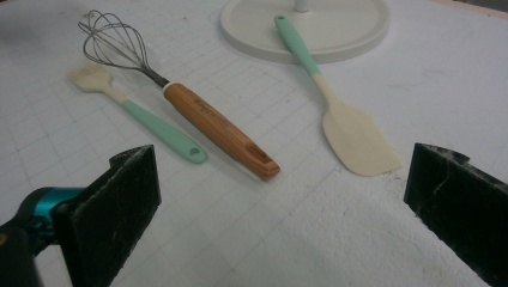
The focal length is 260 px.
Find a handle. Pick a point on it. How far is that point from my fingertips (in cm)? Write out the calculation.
Where the fingertips would meet: at (274, 158), depth ~ 11.2 cm
Handle: at (198, 111), depth ~ 20.2 cm
Ahead = object depth - fingertip depth = 20.2 - 11.2 = 9.0 cm
Right of the fingertips ~ -5.2 cm
Down from the fingertips ~ -3.1 cm
Total distance = sqrt(ahead**2 + right**2 + down**2) = sqrt(9.0**2 + (-5.2)**2 + (-3.1)**2) = 10.8 cm
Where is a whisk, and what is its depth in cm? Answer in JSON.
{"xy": [113, 46], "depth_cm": 32.2}
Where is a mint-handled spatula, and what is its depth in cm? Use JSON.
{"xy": [361, 146], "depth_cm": 19.3}
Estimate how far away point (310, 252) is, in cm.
14.8
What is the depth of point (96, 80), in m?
0.263
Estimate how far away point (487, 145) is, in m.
0.188
